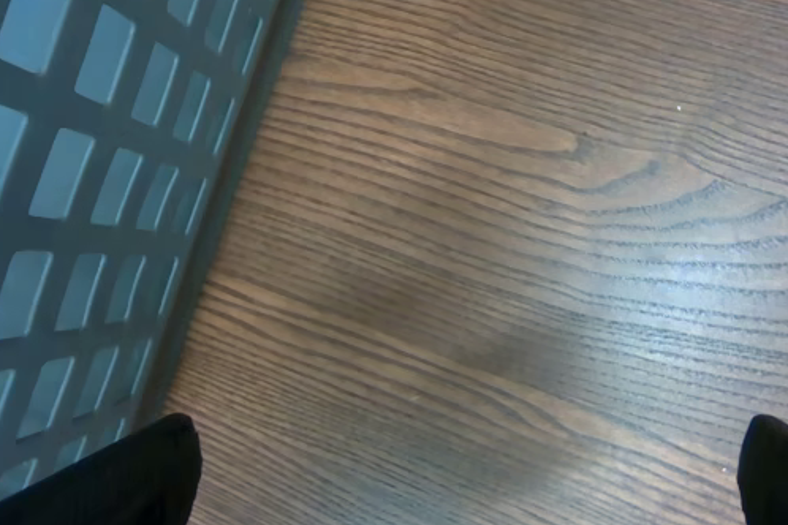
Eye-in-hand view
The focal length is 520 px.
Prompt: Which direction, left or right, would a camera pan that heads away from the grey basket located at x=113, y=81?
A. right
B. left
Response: A. right

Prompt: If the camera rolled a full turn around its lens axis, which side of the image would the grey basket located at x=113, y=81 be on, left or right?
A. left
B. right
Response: A. left

